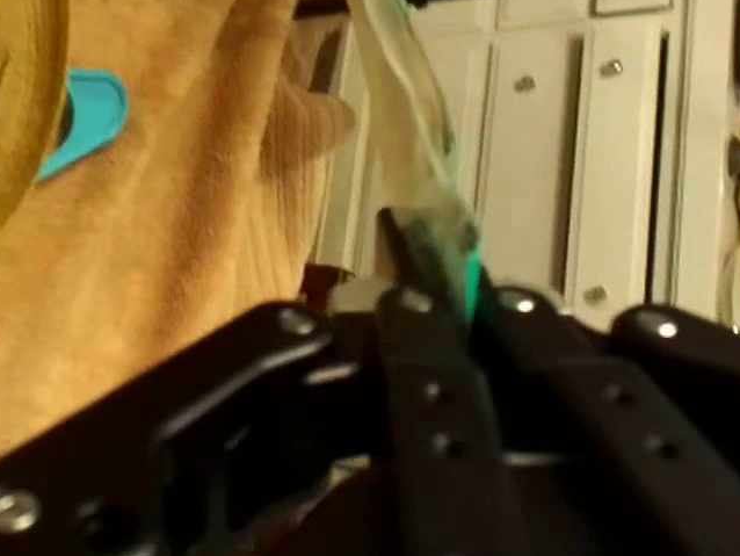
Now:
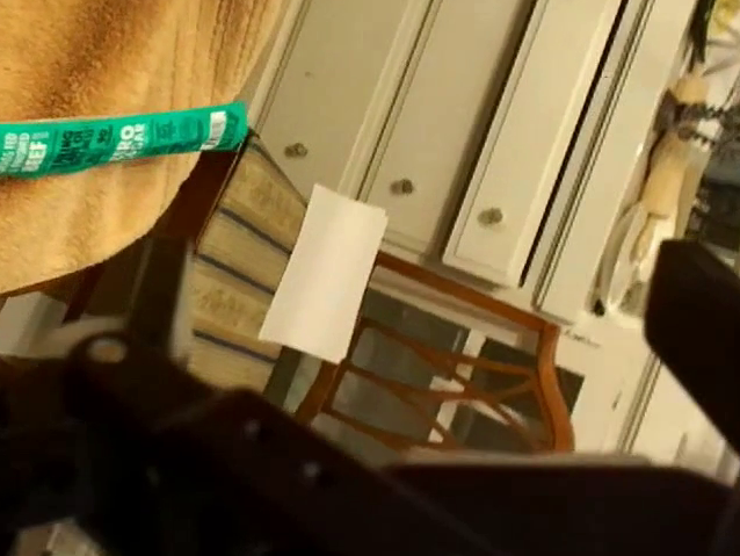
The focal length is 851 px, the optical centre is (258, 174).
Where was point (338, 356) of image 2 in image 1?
hidden
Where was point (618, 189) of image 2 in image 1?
[713, 239]
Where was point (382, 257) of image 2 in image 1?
hidden
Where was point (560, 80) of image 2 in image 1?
[624, 155]
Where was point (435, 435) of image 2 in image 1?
hidden
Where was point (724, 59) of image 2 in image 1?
out of view
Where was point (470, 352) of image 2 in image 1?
hidden
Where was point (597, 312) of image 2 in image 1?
hidden
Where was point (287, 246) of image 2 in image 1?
hidden
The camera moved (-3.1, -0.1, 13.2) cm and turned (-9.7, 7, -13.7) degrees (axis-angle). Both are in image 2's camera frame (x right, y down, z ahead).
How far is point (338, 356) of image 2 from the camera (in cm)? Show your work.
Match in image 1: hidden, so can't triangulate
Depth by eye: about 149.8 cm
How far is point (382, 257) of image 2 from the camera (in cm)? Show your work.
Match in image 1: hidden, so can't triangulate
Depth by eye: about 159.8 cm
